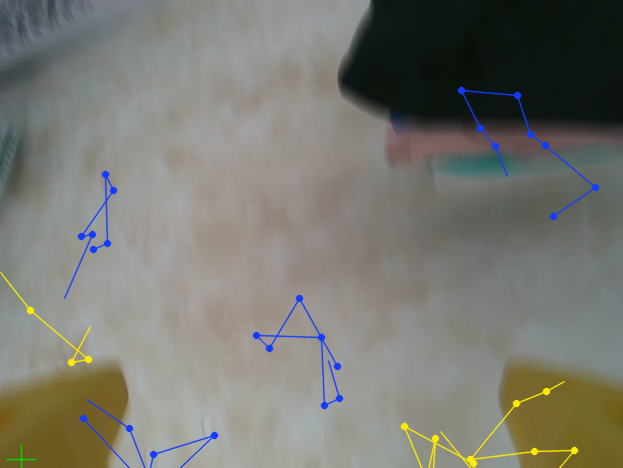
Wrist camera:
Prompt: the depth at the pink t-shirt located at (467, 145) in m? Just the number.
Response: 0.198

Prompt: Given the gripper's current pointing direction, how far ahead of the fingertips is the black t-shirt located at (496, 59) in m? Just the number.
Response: 0.100

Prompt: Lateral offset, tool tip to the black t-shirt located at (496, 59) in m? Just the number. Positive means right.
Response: 0.074

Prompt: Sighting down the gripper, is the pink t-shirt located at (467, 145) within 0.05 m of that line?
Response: No.

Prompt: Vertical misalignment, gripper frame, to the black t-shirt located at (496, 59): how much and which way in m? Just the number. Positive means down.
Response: -0.071

